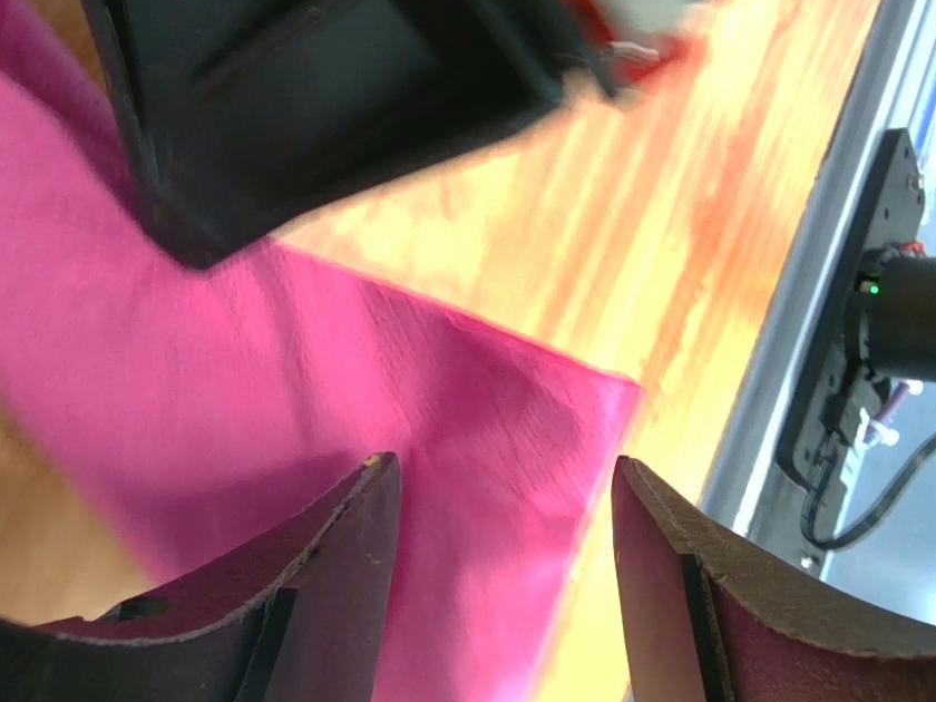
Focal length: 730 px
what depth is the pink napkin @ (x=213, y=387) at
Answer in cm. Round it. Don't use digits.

Fourteen centimetres.

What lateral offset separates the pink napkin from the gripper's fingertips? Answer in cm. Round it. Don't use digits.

Six centimetres to the left.

